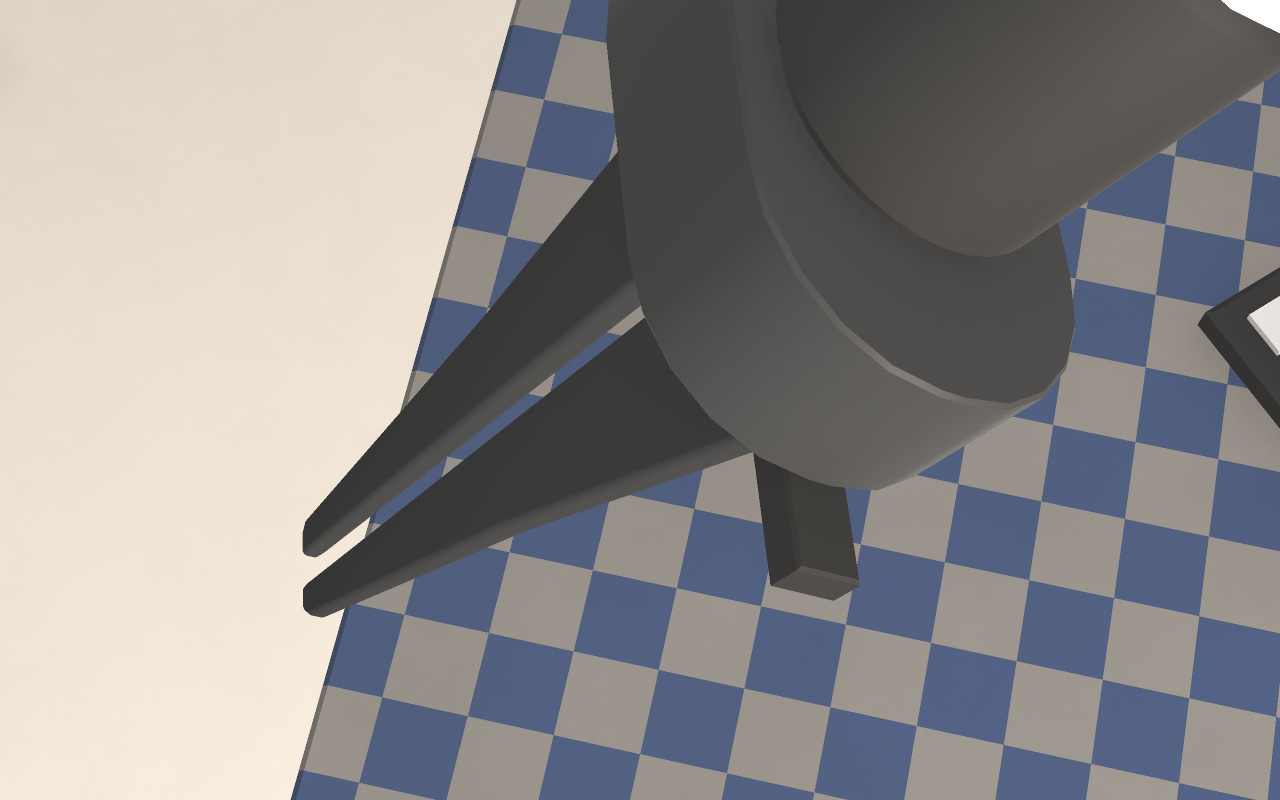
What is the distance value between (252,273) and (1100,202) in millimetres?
885

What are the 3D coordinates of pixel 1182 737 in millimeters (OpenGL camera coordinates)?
(171, -106, -668)

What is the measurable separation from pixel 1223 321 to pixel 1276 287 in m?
0.023

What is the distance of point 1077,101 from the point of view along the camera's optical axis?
237 millimetres

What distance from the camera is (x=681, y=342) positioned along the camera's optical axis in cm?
25.9

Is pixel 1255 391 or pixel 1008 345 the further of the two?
pixel 1255 391

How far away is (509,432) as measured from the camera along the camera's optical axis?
1.074ft

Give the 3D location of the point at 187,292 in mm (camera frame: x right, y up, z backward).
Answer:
(-320, 76, -1503)

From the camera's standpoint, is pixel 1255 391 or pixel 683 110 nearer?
pixel 683 110

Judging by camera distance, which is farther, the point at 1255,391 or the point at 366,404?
the point at 366,404

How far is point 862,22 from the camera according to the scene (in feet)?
0.808

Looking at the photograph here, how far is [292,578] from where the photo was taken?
142.5 centimetres

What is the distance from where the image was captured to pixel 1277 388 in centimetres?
69.9

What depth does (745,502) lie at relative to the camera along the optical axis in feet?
2.281

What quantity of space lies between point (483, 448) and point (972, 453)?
1.294 feet

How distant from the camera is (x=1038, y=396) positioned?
0.263 meters

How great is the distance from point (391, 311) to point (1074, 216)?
830 mm

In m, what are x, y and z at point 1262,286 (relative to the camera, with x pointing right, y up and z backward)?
(0.209, 0.038, -0.713)

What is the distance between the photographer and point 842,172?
0.255m

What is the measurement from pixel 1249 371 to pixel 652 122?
1.580ft

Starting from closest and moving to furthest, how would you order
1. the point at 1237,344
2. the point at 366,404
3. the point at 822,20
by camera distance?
1. the point at 822,20
2. the point at 1237,344
3. the point at 366,404

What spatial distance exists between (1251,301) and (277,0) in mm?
1041

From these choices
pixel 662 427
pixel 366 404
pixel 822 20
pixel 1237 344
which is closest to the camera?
pixel 822 20
